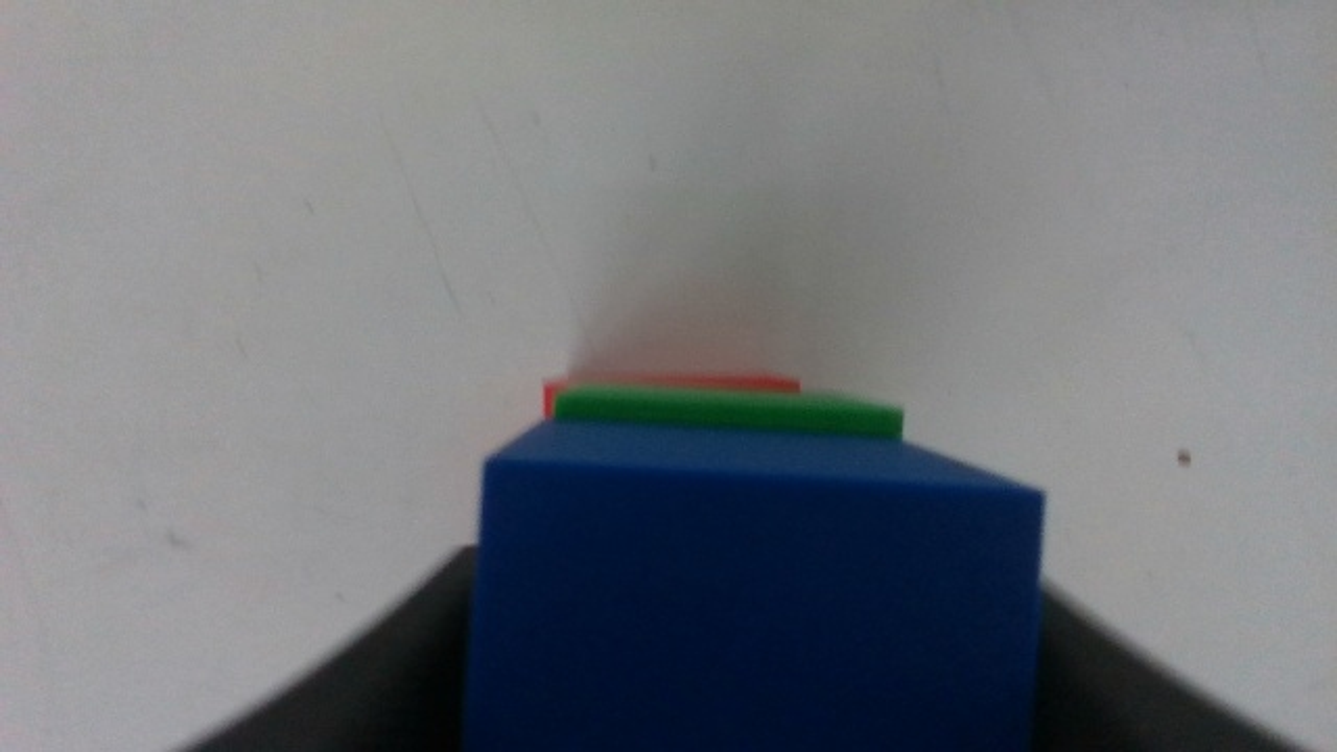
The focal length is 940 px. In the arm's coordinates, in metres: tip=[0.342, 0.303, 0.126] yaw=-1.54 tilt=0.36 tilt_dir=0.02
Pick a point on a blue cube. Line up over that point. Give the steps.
Blue cube: pixel (755, 585)
Spot straight below the gripper: (721, 626)
Gap right in the picture ≈ 0.002 m
Gap up in the picture ≈ 0.009 m
Picture right, in the arm's axes = (cos(yaw), sin(yaw)) = (cos(-1.54), sin(-1.54)) = (0.031, -1.000)
Picture up, in the arm's axes = (-sin(yaw), cos(yaw)) = (1.000, 0.031)
Move = gap right × picture right + gap up × picture up = 0.002 × (0.031, -1.000) + 0.009 × (1.000, 0.031) = (0.009, -0.002) m
New position = tip + move = (0.342, 0.303) + (0.009, -0.002) = (0.351, 0.301) m
Length of the move = √(0.009² + (-0.002)²) = 0.009 m
Lined up already (within 0.02 m)? 0.009 < 0.02, so yes
